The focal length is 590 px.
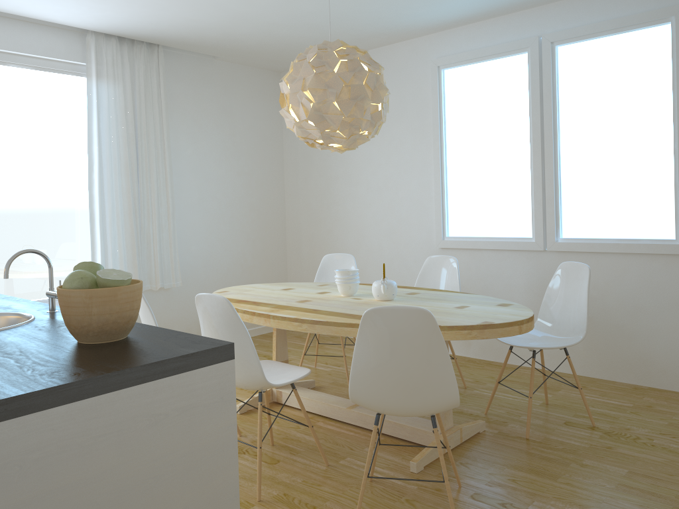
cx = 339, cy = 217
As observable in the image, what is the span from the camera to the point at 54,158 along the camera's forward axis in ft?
14.9

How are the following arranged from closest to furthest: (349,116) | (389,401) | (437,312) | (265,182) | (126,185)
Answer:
(389,401) → (437,312) → (349,116) → (126,185) → (265,182)

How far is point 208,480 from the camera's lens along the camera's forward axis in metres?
1.36

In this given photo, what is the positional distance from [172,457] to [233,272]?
4.46 metres

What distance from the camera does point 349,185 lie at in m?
5.62

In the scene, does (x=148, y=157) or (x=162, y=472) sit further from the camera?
(x=148, y=157)

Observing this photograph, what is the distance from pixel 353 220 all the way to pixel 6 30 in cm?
319

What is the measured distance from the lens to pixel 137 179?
191 inches

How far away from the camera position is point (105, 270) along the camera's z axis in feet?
4.88

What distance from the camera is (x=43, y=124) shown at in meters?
4.48

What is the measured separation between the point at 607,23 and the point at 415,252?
230 cm

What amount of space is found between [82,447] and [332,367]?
361 centimetres

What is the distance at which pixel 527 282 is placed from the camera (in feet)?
14.7

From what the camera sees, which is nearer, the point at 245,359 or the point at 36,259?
the point at 245,359

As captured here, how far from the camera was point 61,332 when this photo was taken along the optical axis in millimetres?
1610

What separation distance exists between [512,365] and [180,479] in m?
3.70

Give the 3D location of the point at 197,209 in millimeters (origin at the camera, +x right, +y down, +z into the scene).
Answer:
(-1307, -71, 5394)

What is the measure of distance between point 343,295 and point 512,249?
5.29 feet

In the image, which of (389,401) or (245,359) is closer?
(389,401)

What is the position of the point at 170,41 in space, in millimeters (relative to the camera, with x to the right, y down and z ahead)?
(-1423, -1480, 4930)

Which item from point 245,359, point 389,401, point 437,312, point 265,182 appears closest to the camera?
point 389,401

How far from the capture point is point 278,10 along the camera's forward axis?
14.0ft

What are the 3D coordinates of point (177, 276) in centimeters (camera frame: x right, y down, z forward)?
(-142, 52, 513)
